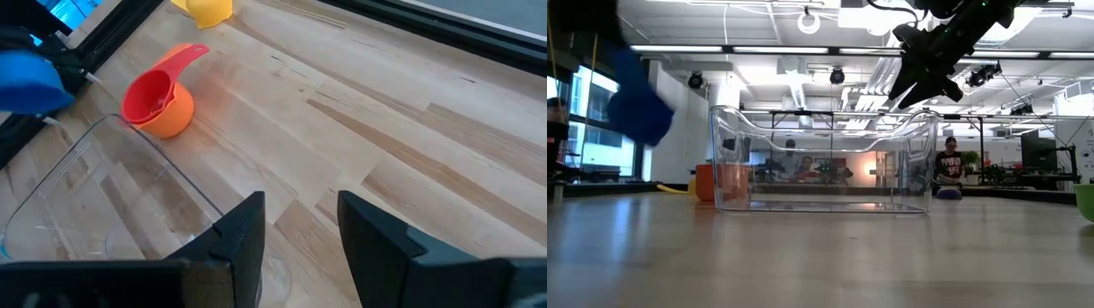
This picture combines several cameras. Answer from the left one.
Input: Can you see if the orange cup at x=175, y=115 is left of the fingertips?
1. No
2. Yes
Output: 2
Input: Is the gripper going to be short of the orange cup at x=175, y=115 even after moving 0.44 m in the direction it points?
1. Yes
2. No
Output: 2
